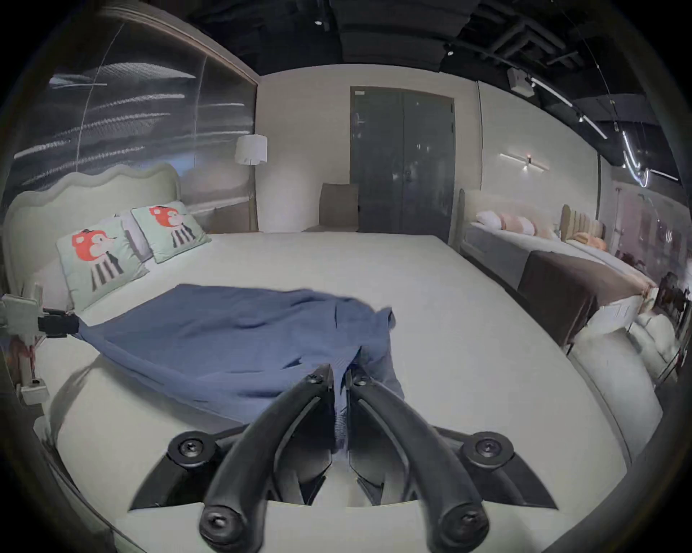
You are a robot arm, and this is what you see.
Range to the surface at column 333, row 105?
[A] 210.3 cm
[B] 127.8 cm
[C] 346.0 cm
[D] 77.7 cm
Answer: [A] 210.3 cm
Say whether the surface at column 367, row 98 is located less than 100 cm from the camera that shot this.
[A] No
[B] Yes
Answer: [A] No
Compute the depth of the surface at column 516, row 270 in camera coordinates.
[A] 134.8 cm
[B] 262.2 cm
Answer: [A] 134.8 cm
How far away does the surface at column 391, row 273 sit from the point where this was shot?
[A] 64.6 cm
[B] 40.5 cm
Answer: [A] 64.6 cm
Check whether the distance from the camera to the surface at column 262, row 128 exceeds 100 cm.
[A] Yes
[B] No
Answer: [A] Yes
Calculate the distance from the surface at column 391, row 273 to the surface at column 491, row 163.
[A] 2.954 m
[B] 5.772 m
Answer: [A] 2.954 m
